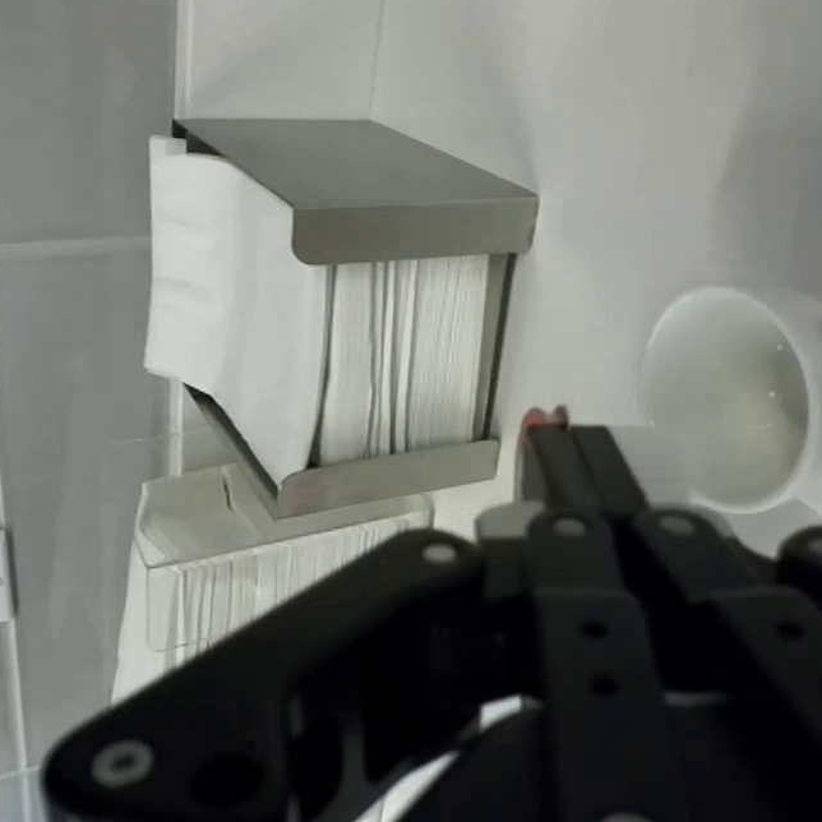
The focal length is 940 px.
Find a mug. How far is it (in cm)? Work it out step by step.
Location: (765, 377)
Opposite edges: (775, 289), (789, 497)
Apparent size = √((789 − 775)² + (497 − 289)²) = 208 px
Real size ≈ 5.3 cm
Distance = focal length × real size / apparent size = 940 × 5.3 / 208 = 24.0 cm
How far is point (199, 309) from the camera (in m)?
0.47
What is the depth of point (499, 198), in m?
0.38
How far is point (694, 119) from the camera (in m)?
0.31
